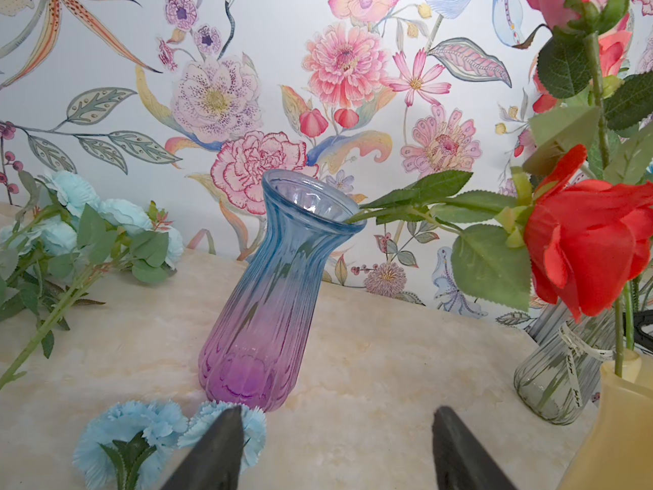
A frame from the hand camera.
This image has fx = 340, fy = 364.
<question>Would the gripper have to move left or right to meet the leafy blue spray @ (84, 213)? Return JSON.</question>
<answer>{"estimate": "left"}</answer>
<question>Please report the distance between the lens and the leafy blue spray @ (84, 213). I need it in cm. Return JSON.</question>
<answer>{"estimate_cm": 37.8}</answer>
